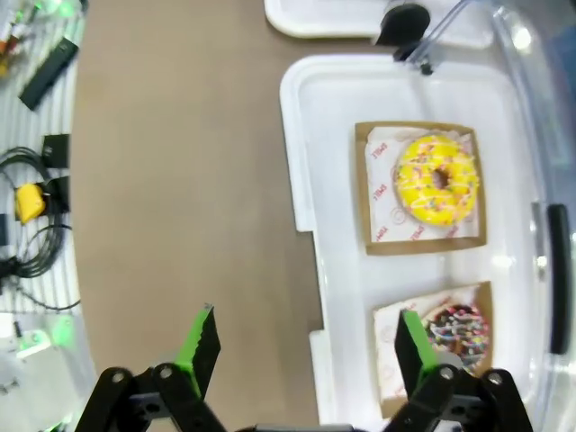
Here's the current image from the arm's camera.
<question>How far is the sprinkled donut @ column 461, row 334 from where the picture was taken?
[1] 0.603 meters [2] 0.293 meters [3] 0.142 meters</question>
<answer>2</answer>
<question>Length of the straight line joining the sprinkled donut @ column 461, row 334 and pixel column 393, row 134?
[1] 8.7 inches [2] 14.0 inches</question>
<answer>1</answer>
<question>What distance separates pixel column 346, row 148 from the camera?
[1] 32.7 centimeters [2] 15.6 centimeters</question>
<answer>1</answer>
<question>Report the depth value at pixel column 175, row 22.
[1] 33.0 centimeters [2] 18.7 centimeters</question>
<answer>1</answer>
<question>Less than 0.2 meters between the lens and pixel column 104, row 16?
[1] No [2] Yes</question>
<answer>1</answer>
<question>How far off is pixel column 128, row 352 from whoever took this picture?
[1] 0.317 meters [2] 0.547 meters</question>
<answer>1</answer>
